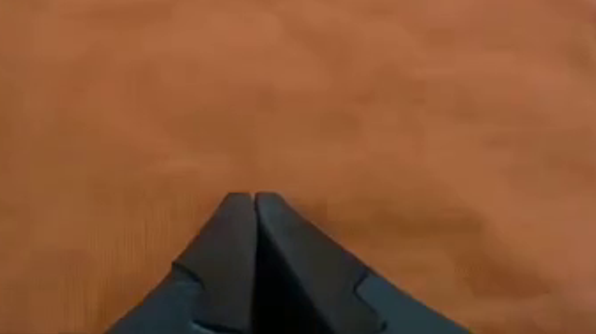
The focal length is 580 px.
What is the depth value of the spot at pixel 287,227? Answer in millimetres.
92 mm
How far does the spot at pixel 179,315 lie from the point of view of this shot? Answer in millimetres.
63 mm
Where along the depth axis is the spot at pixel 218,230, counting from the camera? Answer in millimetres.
87 mm
